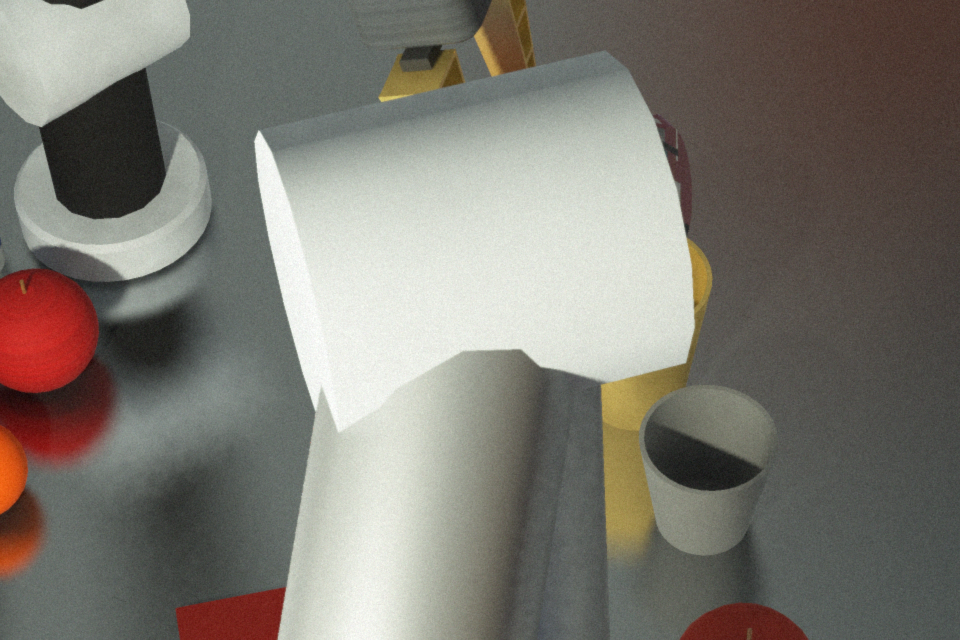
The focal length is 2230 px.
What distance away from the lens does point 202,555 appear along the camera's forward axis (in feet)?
4.298

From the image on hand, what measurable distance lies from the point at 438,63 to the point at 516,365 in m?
0.274

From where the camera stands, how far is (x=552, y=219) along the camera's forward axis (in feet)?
2.231

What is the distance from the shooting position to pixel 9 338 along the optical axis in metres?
1.344

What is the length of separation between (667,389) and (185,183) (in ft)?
1.168

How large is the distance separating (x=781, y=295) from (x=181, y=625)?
43.9cm

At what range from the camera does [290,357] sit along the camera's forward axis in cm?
140.7

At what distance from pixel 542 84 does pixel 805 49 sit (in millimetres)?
904

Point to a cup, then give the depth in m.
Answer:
(706, 458), 1.319 m

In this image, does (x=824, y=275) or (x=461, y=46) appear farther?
(x=461, y=46)

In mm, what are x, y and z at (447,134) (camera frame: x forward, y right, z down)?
(691, -10, -57)

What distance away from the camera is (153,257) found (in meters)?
1.443

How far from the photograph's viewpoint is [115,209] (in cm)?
143.6

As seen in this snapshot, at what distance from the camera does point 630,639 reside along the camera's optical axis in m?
1.264

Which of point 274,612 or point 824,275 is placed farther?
point 824,275

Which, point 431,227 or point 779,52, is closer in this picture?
point 431,227

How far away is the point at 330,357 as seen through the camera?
26.47 inches

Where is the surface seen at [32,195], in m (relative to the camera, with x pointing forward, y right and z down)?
(1.458, -0.292, -0.081)
